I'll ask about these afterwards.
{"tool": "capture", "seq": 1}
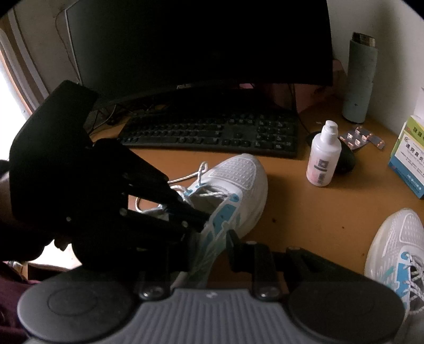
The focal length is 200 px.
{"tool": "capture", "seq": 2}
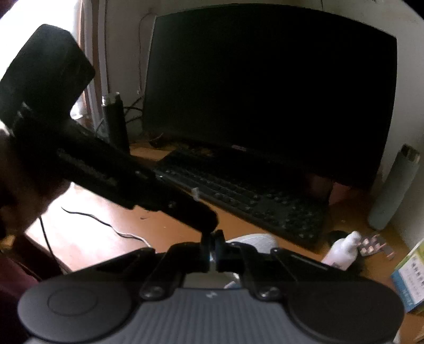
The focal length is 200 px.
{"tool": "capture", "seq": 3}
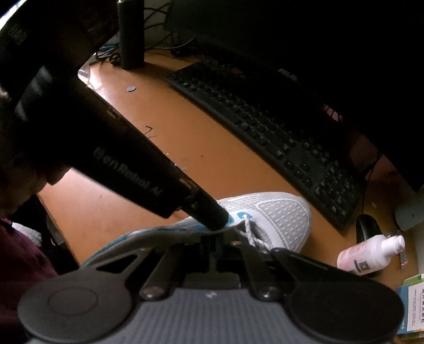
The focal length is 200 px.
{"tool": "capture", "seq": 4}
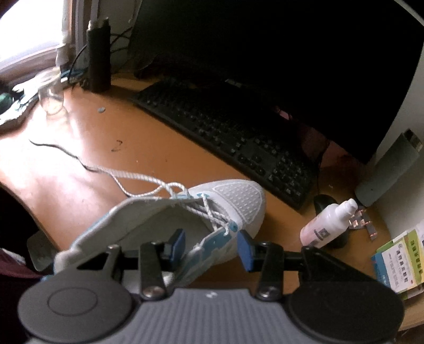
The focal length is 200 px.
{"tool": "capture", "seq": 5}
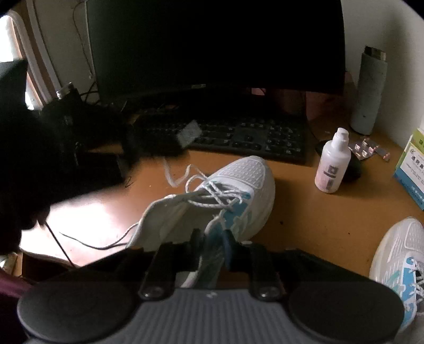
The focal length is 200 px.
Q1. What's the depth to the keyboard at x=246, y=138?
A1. Around 367 mm.

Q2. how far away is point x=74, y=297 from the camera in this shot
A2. Around 42 mm.

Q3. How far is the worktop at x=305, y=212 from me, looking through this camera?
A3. Around 267 mm.

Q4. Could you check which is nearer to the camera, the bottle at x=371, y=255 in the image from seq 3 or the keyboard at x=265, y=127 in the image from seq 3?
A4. The bottle.

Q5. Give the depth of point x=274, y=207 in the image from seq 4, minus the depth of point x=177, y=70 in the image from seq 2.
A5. -72 mm.

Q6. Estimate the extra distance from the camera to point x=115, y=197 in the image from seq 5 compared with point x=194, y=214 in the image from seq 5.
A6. Around 165 mm.

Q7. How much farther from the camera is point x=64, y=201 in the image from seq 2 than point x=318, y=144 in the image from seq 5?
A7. 77 mm.

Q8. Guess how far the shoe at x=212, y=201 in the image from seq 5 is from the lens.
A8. Around 207 mm.

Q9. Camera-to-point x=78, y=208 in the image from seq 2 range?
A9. Around 398 mm.

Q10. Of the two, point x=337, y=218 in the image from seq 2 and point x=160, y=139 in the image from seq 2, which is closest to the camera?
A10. Point x=337, y=218 in the image from seq 2.

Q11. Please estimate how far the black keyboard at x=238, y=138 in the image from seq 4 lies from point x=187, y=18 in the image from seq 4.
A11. Around 258 mm.

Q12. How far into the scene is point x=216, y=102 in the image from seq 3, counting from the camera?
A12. Around 326 mm.

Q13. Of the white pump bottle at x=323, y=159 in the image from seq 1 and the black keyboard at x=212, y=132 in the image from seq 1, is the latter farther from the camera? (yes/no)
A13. Yes.

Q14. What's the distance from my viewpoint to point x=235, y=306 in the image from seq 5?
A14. Around 47 mm.

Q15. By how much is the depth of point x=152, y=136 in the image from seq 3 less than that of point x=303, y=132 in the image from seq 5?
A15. 56 mm.

